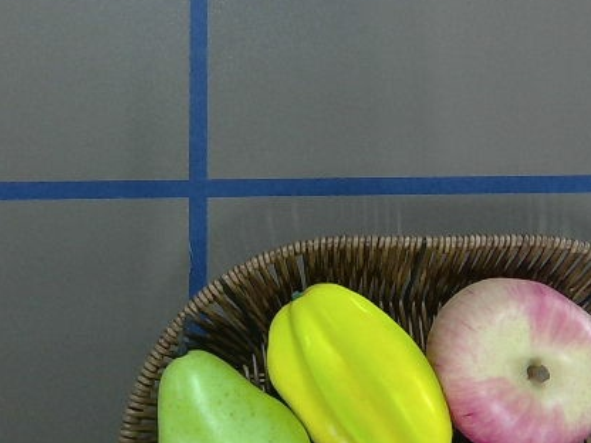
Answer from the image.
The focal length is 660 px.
- Quick one: depth of the wicker basket at (411, 259)? (in m)
- 0.340 m
- Tell me how far it is between pixel (392, 288) and the wicker basket at (411, 259). (in m)
- 0.025 m
- Where along the depth axis is pixel (326, 244), counting from the camera? (in m)
- 0.331 m
- At what distance from the camera does pixel (392, 288) appear? (in m)
- 0.357 m
- From the camera, how far is pixel (85, 97)? (in m)
- 0.365 m
